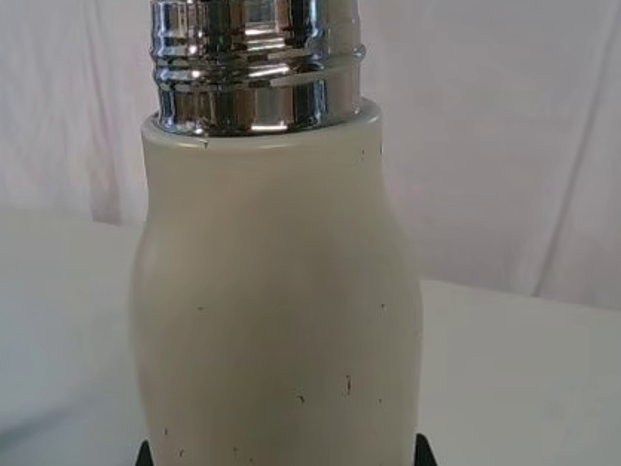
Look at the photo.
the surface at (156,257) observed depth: 0.116 meters.
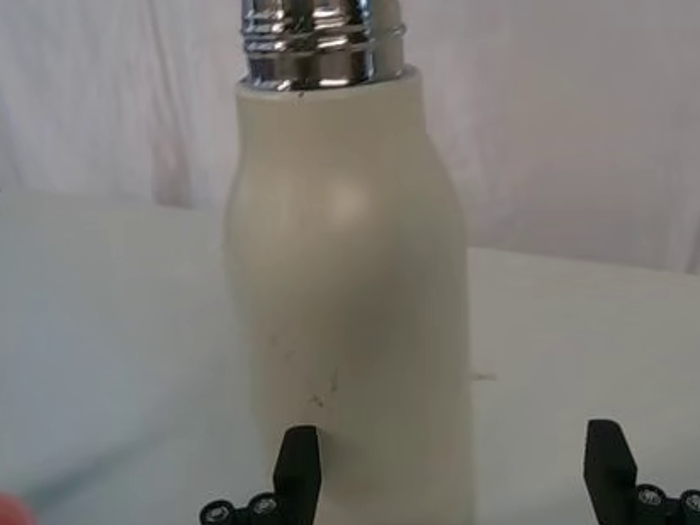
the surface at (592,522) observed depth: 0.284 meters.
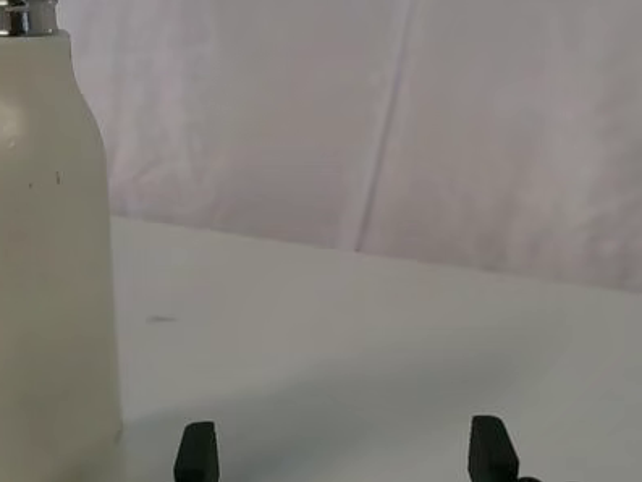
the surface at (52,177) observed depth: 0.219 meters.
